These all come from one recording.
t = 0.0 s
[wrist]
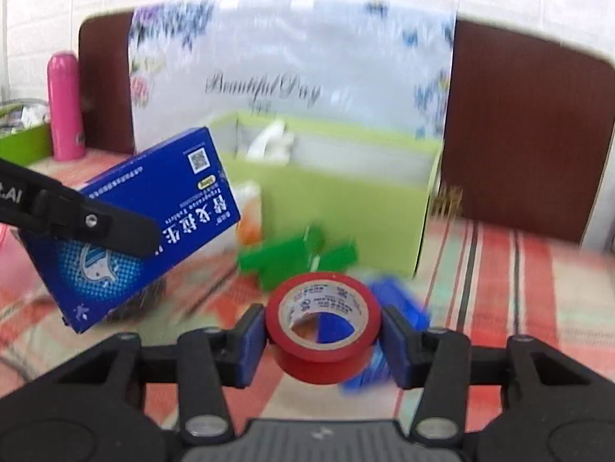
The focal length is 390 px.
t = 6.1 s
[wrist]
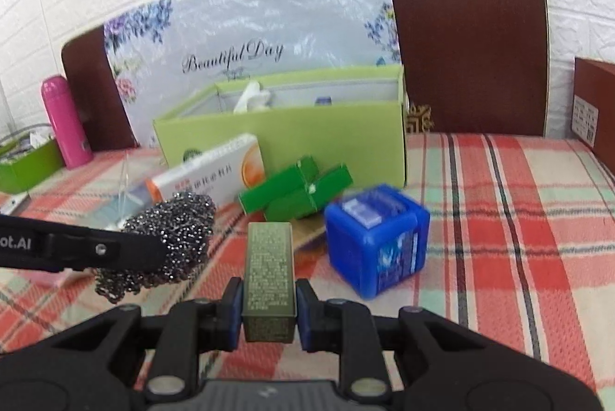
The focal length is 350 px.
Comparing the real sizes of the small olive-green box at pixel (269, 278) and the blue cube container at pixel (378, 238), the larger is the blue cube container.
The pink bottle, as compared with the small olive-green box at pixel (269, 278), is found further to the left in the image.
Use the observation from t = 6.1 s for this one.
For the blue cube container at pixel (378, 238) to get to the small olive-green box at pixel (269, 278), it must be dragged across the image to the left.
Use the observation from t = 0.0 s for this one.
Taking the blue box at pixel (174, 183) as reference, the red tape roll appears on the right side in the photo.
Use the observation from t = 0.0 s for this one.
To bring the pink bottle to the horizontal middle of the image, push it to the right.
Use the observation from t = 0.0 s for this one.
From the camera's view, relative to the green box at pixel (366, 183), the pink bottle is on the left.
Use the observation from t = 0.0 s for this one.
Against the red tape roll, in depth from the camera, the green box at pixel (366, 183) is farther.
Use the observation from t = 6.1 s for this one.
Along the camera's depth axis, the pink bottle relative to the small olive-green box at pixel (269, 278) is farther.
